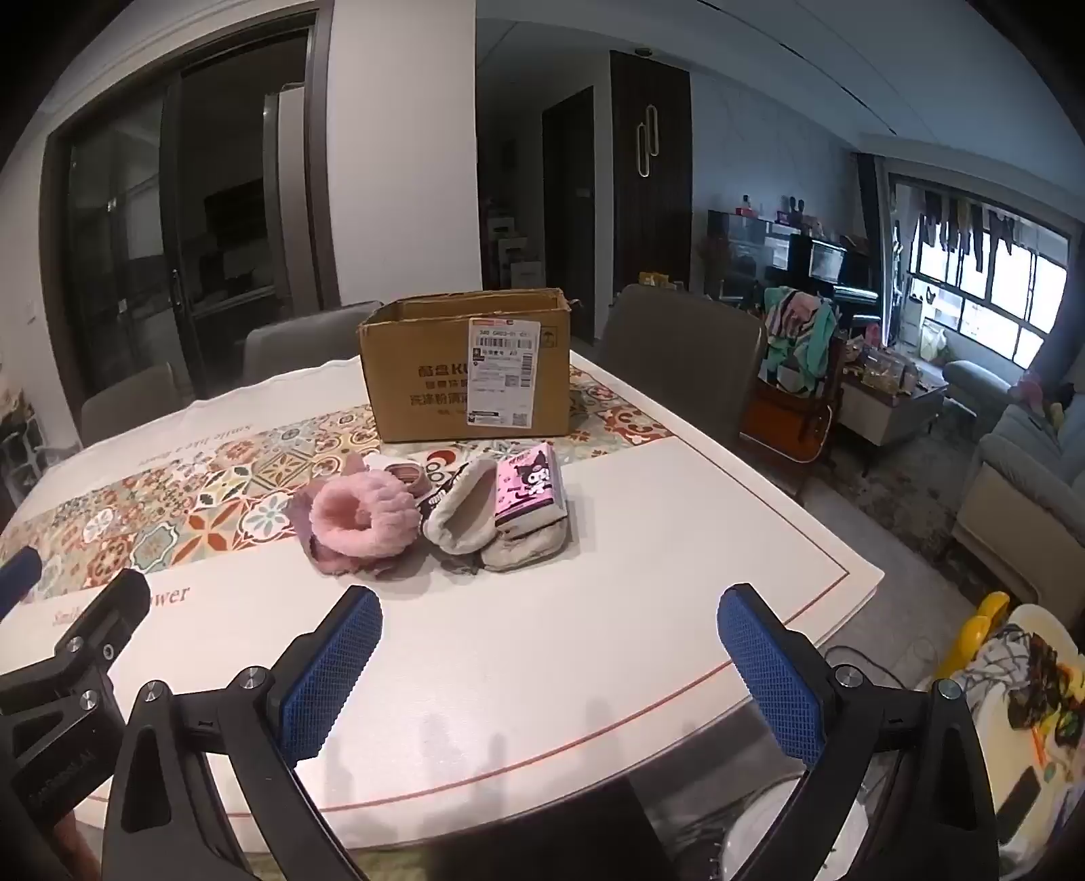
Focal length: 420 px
The left gripper takes the brown cardboard box @ (416, 359) and the right gripper takes the pink tissue pack, both held across their width. Which gripper is closed further, right arm or left arm? Answer in JSON. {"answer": "right arm"}
To look directly at the fluffy cloth @ (363, 515), should a person facing the camera head-on turn left or right? Answer in JSON. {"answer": "right"}
